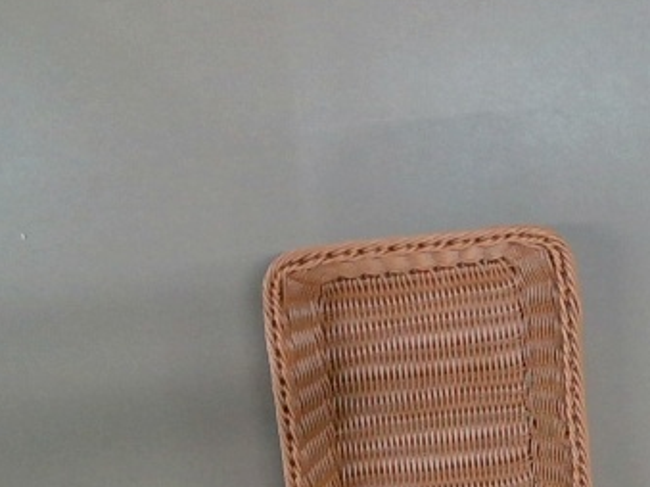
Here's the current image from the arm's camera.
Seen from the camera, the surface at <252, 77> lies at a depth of 0.627 m.
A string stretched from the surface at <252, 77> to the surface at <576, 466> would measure 0.409 m.
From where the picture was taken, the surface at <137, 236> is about 0.654 m away.
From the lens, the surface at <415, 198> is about 0.619 m away.
